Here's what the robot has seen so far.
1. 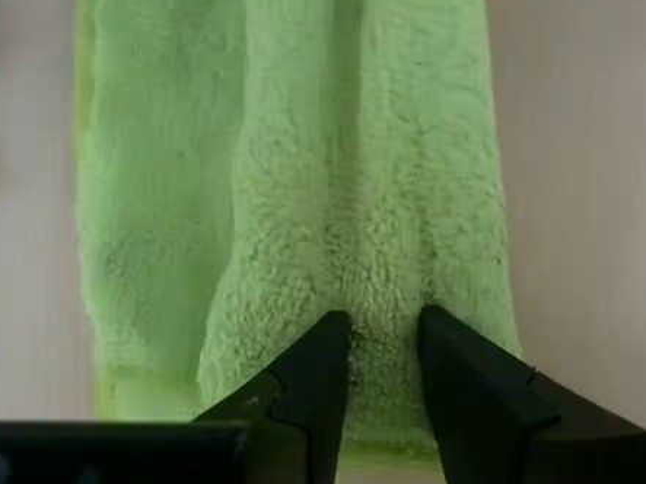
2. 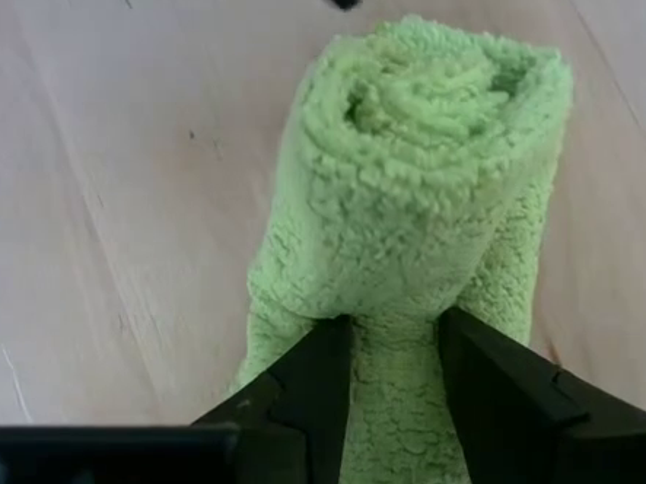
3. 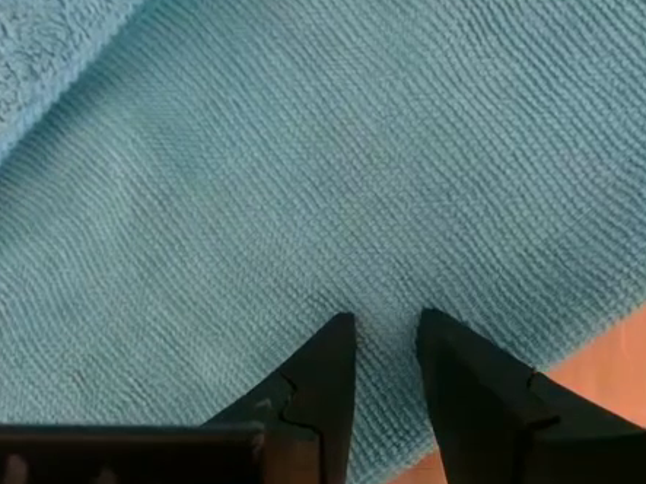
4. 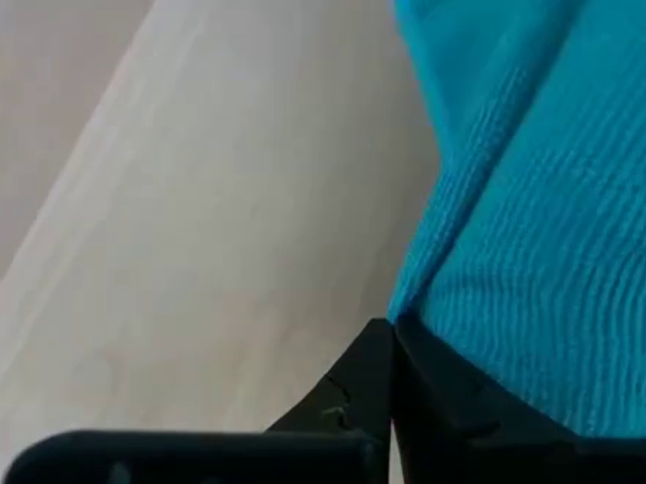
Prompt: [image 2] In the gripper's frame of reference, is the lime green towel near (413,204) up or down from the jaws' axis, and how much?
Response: Approximately 0.035 meters up.

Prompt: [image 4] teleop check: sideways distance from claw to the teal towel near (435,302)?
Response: Just about 0.010 meters right.

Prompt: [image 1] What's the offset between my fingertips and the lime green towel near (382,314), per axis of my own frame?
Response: It's 0.002 meters left, 0.007 meters up and 0.003 meters back.

